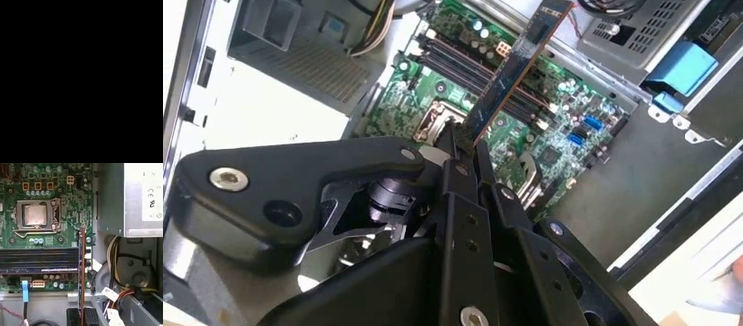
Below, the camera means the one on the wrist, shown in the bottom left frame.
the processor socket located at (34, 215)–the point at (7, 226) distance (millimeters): 45
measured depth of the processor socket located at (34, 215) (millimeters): 370
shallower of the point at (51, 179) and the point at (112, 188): point at (112, 188)
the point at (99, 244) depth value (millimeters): 400
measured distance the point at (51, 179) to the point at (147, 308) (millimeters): 227
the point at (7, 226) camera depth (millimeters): 373
